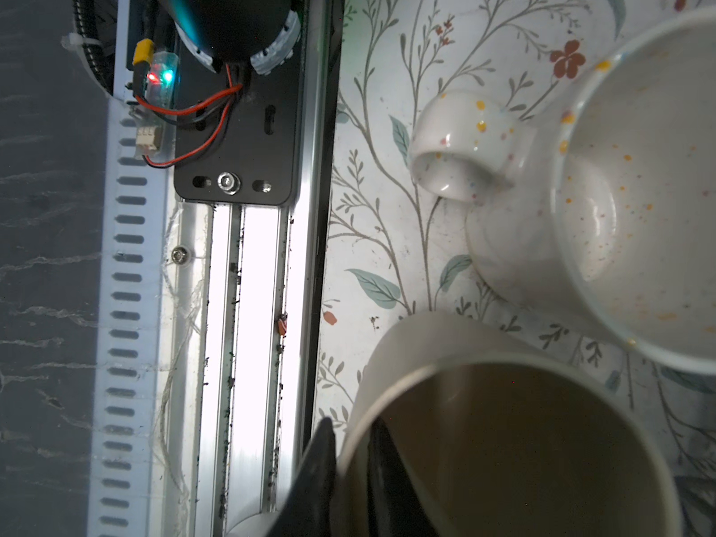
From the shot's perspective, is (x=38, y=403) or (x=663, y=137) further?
(x=38, y=403)

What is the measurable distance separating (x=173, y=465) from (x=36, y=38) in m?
0.259

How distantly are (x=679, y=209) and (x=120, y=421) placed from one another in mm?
307

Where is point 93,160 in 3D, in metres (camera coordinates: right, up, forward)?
(-0.161, 0.062, 0.179)

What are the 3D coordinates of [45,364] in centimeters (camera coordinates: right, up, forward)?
(-19.5, -5.6, 18.4)

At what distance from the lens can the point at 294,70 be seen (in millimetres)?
168

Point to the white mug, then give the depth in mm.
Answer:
(683, 186), 125 mm

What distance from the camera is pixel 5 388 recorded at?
18.6 cm

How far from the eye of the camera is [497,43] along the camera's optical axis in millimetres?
168

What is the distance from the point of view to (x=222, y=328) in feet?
0.598

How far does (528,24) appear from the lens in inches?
6.58

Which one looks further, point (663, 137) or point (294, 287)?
point (294, 287)

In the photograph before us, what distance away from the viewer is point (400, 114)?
0.564 ft

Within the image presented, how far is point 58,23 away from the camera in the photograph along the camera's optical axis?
176 millimetres

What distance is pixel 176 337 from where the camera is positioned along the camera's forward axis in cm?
18.2

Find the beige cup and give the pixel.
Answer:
(496,446)

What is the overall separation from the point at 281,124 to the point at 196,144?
0.164 ft

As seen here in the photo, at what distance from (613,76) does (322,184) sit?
132 millimetres
